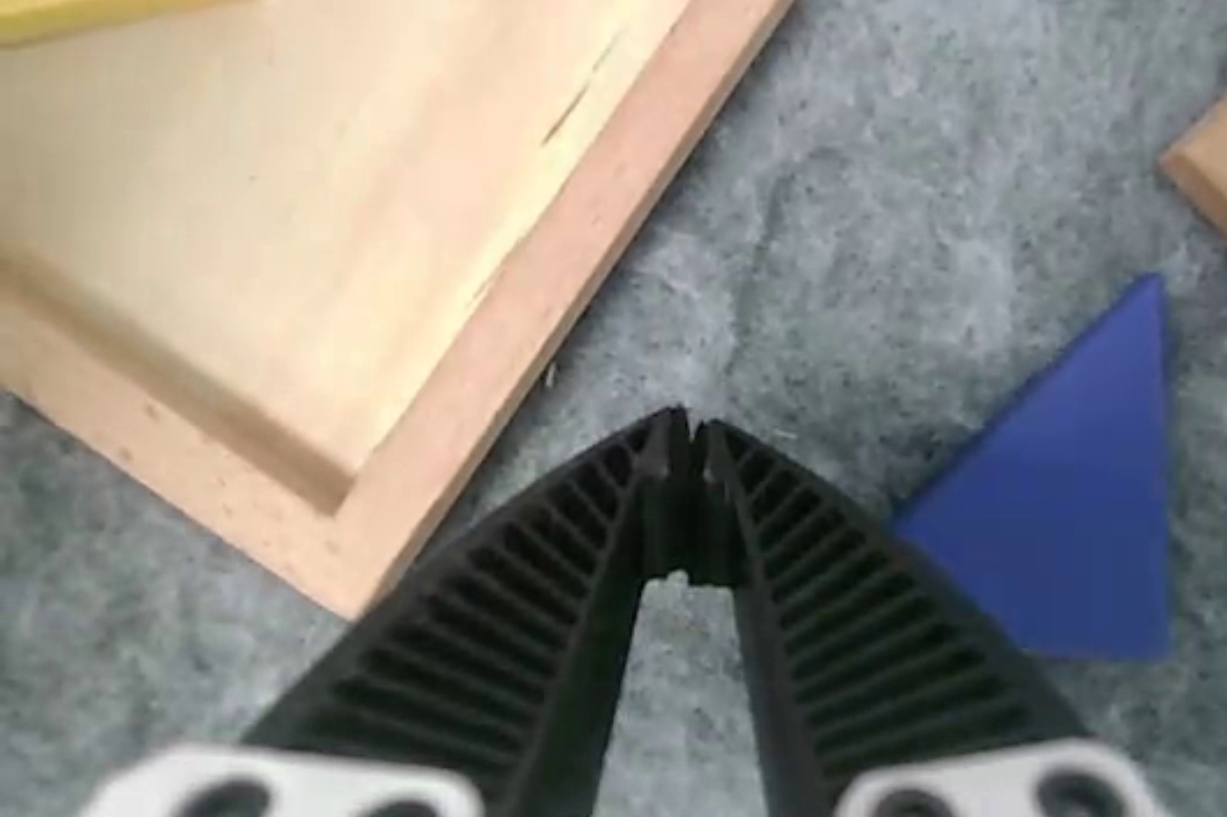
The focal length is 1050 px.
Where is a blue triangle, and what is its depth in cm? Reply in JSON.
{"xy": [1047, 519], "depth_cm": 13.6}
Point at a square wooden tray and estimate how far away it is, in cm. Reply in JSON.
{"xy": [316, 214], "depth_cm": 14.5}
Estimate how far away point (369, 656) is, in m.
0.09
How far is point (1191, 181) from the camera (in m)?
0.14
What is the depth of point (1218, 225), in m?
0.14
